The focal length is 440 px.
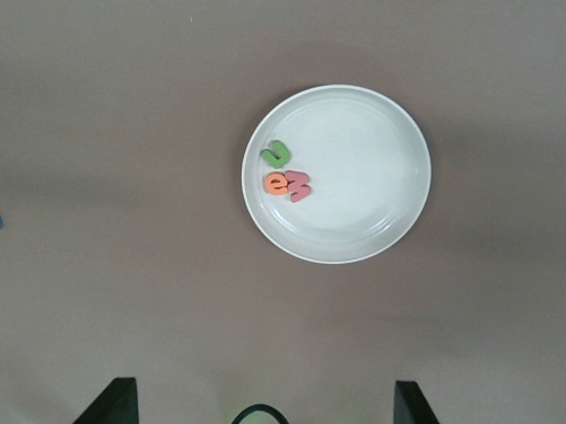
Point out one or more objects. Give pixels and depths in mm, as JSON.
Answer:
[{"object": "beige plate", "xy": [364, 185], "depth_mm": 479}]

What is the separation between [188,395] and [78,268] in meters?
0.240

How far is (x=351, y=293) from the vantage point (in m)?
0.541

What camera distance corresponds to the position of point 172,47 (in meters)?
0.442

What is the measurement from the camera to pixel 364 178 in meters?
0.476

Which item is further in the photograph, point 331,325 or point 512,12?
point 331,325

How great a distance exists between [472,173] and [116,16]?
39.7 cm

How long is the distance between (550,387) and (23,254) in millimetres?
720

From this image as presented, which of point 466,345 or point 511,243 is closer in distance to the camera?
point 511,243

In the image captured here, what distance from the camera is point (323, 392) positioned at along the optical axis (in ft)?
1.995

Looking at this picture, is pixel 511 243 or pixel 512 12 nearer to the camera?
pixel 512 12

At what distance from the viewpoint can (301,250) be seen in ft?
1.659

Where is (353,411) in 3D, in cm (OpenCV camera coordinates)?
(10.2, 29.0, 61.8)

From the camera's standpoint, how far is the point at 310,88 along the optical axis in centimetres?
44.9

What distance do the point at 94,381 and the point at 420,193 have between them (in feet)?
1.713

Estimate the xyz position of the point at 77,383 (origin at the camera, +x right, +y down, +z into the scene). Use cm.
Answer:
(-29.8, 25.0, 63.0)

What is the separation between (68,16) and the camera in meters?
0.437

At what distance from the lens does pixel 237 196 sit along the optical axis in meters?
0.500
